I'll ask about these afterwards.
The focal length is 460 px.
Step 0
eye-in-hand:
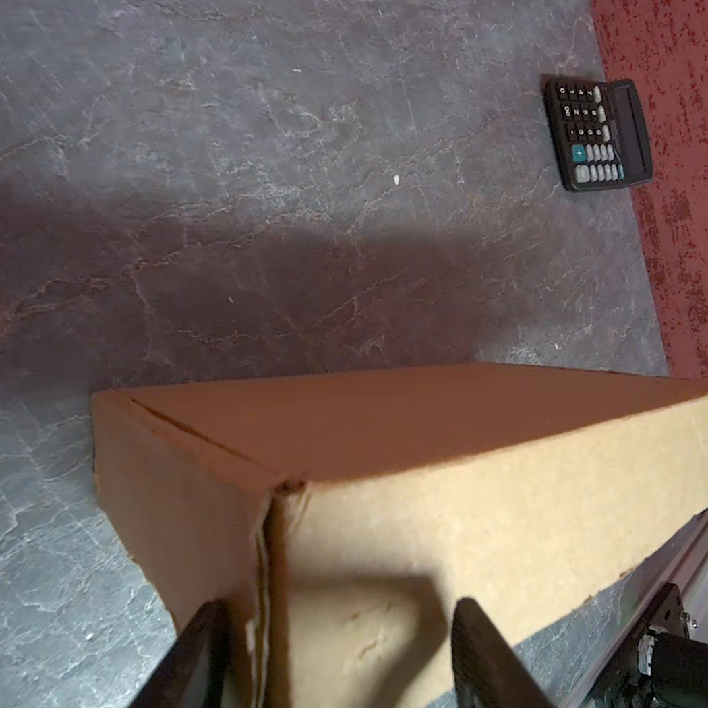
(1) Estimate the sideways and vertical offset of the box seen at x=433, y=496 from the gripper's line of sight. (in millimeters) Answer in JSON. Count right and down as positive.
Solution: {"right_mm": 20, "down_mm": -22}
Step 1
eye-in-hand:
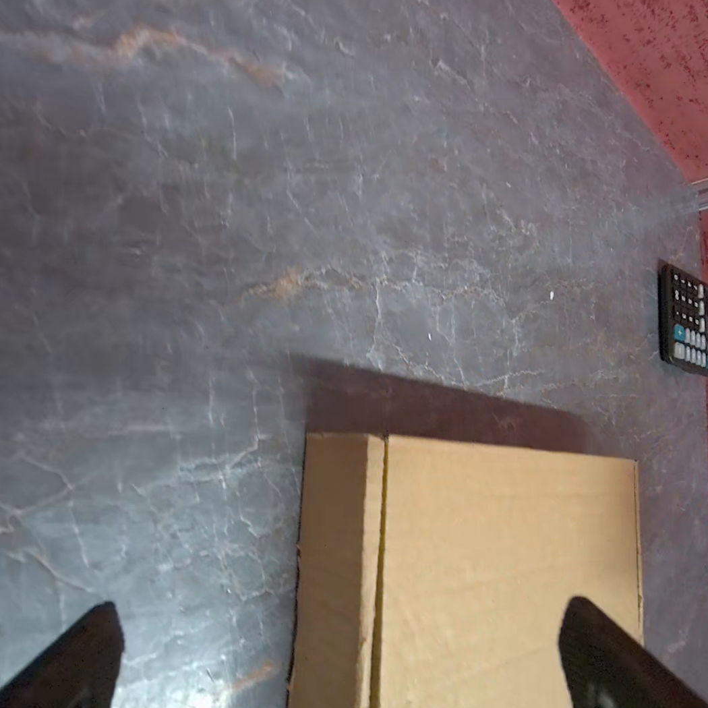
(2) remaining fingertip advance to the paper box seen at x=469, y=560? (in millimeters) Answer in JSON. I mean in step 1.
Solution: {"answer_mm": 94}
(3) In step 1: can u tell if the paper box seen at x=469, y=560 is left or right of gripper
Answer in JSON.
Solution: {"answer": "right"}
